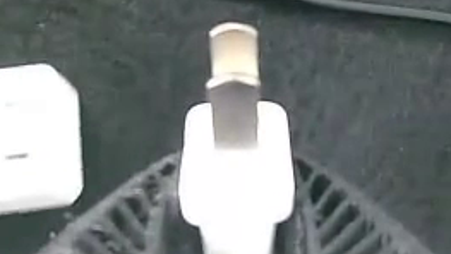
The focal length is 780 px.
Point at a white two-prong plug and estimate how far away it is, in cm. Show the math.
Pixel: (234, 163)
Endpoints: (179, 188), (294, 188)
Size in the image = 294 − 179 = 115 px
True size ≈ 1.7 cm
Distance = focal length × true size ÷ size in the image = 780 × 1.7 ÷ 115 = 11.5 cm
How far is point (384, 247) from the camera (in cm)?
10.4
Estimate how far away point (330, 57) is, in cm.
19.7
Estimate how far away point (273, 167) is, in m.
0.117
